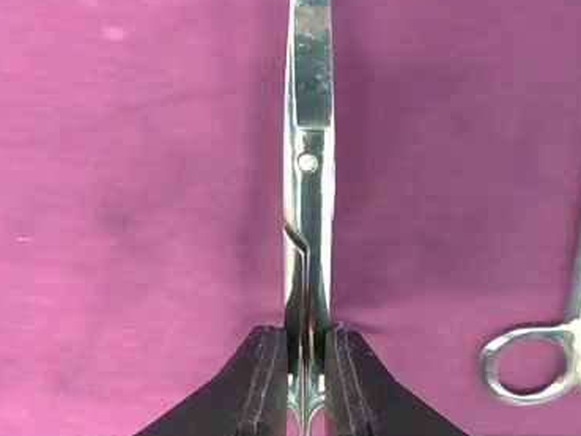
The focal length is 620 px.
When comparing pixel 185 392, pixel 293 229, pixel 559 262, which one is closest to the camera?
pixel 293 229

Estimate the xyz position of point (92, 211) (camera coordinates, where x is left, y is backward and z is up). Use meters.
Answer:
(0.049, -0.155, 0.001)

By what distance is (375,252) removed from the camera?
0.509ft

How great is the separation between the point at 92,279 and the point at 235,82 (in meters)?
0.07

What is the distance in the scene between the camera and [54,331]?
0.17 metres

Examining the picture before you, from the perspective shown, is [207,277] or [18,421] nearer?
[207,277]

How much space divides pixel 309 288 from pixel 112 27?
0.228 ft

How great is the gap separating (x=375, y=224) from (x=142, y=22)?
0.07 meters

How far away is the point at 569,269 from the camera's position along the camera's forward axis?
154 mm

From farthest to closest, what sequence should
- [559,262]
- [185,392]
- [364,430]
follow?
[185,392], [559,262], [364,430]

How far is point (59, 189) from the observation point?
0.500 feet

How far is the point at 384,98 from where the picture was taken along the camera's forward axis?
136mm

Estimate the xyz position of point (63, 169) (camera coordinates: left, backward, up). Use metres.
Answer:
(0.054, -0.150, 0.011)

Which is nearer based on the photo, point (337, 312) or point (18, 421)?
point (337, 312)

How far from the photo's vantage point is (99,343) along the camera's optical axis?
175 millimetres

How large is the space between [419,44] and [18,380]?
14.7 centimetres

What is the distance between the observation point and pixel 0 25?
0.441 ft

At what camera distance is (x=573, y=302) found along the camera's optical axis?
158 mm

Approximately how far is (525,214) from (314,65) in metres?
0.07

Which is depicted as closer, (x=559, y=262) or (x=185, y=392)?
(x=559, y=262)

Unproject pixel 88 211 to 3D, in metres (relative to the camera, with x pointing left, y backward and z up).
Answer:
(0.050, -0.155, 0.001)

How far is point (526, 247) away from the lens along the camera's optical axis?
0.15 meters

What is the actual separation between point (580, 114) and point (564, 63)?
0.01 metres
